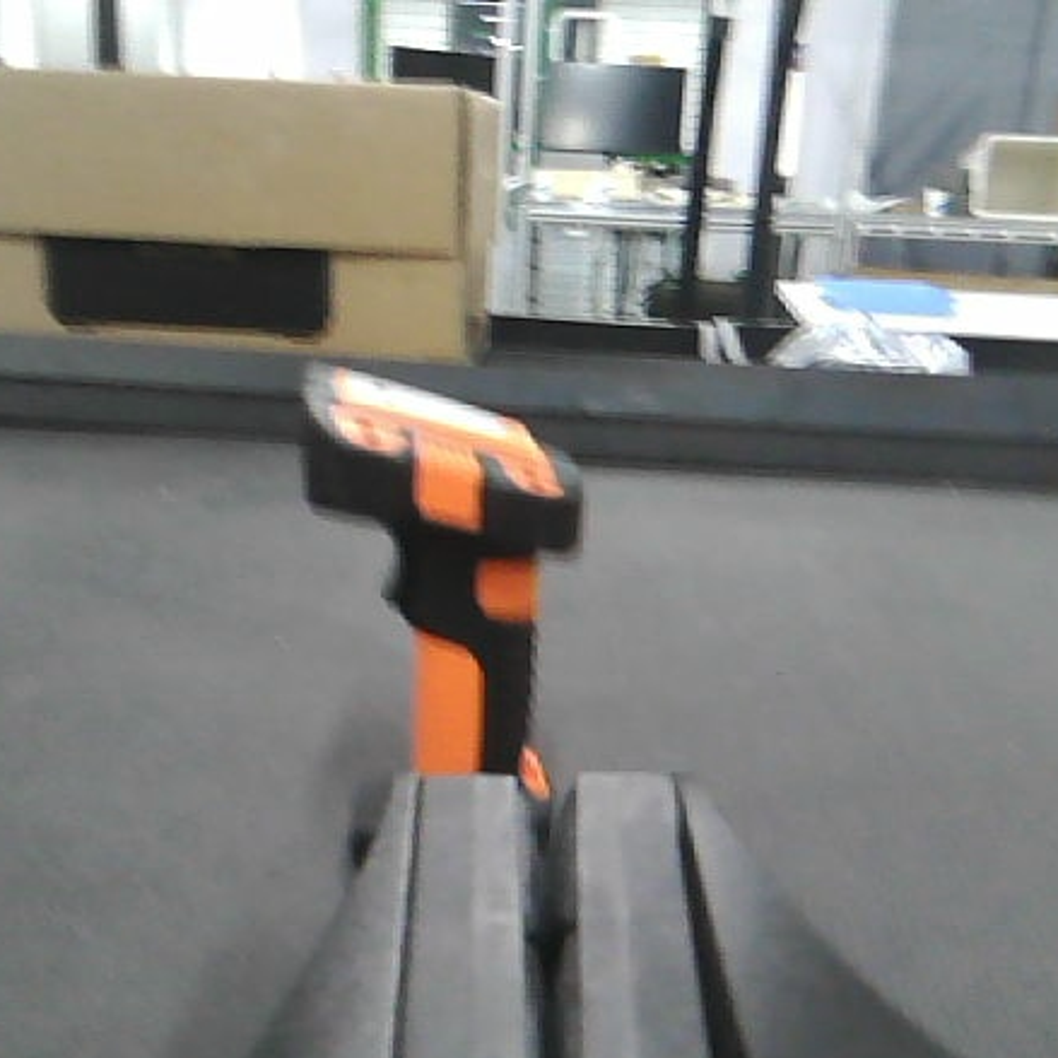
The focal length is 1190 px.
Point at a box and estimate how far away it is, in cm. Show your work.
Pixel: (273, 215)
Endpoints: (186, 340), (197, 78)
Apparent size = sqrt((197 - 186)^2 + (340 - 78)^2) = 262 px
Physical size ≈ 21.5 cm
Distance from the camera = focal length * physical size / apparent size = 1190 * 21.5 / 262 = 97.7 cm
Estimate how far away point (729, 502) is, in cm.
91.1
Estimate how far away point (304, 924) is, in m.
0.418
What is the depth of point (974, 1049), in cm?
37.2
